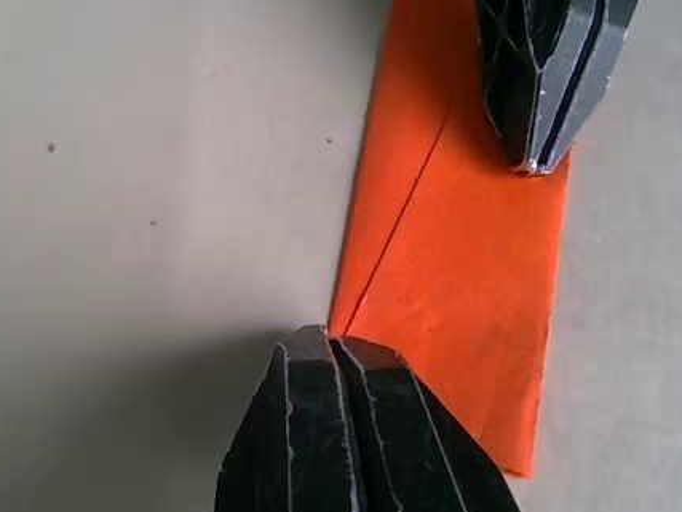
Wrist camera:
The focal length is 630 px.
Operator: Please verify whether the lens is less than 6 centimetres from the spot at pixel (412, 67). Answer yes or no.
Robot: no
Operator: Please verify whether the lens is less than 16 centimetres from the spot at pixel (186, 150). Answer yes or no.
Robot: yes
Operator: Please verify whether the lens is less than 3.5 centimetres from the spot at pixel (345, 441). Answer yes or no.
Robot: no
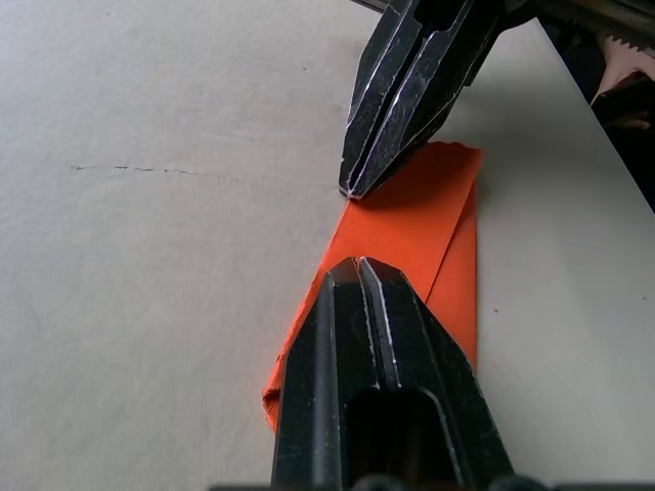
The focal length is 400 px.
Operator: Please verify whether the lens is less than 10 centimetres from the spot at pixel (103, 35). Answer yes or no.
Robot: no
Operator: Please verify whether the lens is less than 4 centimetres from the spot at pixel (451, 363). Answer yes or no.
Robot: no
Operator: Please verify whether the lens is less than 6.1 centimetres from the spot at pixel (266, 191). Answer yes or no.
Robot: no
